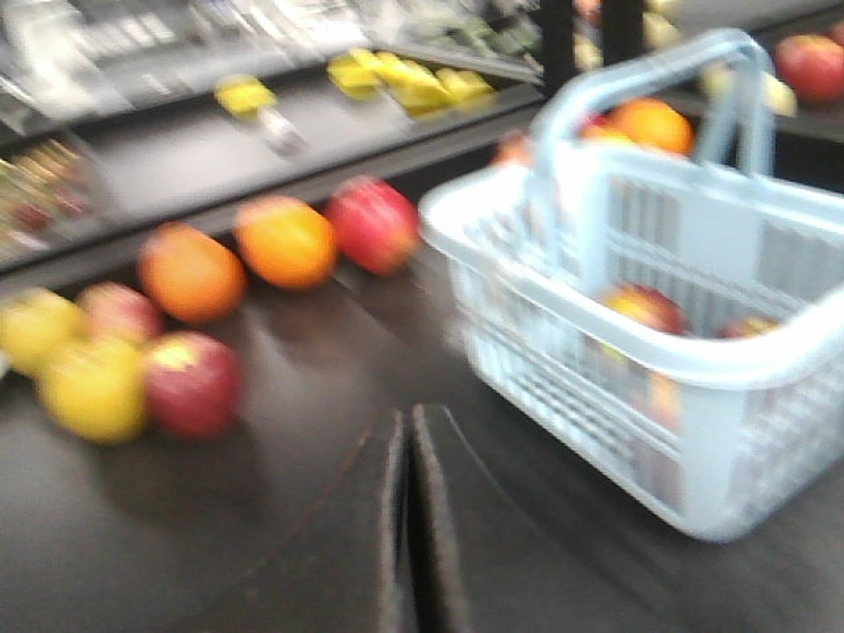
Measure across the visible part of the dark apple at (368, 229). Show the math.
Physical size ≈ 9.3 cm
Edges: (347, 257), (398, 193)
Size in the image = √((398 - 347)² + (257 - 193)²) = 82 px
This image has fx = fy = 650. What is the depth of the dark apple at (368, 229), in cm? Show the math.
Depth = focal length · physical size / size in the image = 650 · 9.3 / 82 = 73.7 cm
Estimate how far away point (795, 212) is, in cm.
43.1
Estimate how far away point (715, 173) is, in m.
0.471
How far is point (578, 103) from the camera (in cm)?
34.2
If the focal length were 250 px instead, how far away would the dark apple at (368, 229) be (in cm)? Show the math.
Depth = focal length · physical size / size in the image = 250 · 9.3 / 82 = 28.4 cm
